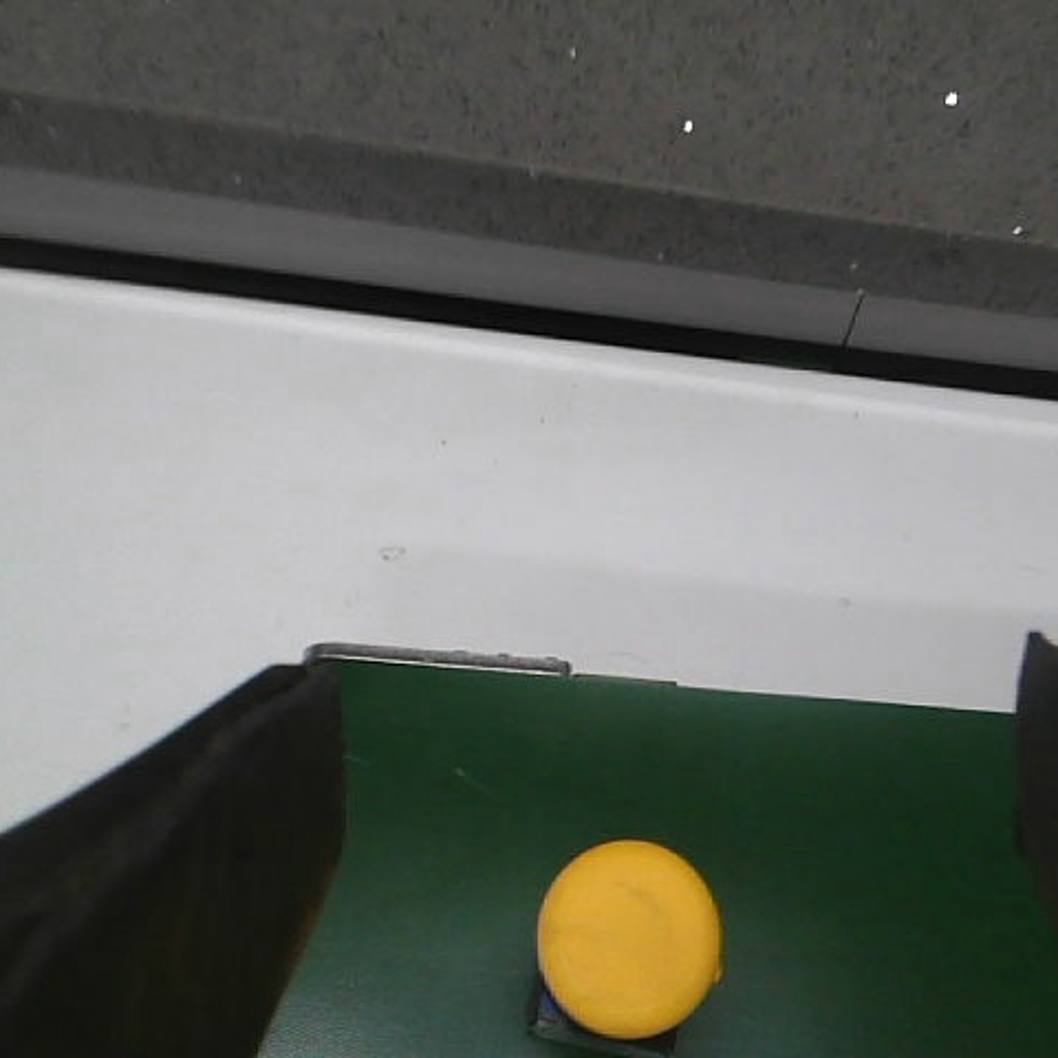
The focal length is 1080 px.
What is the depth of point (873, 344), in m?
0.49
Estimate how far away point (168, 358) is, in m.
0.46
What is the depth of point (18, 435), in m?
0.43
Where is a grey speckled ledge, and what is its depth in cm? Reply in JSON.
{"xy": [743, 113], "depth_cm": 44.1}
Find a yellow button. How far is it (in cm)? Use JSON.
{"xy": [629, 937], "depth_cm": 22.3}
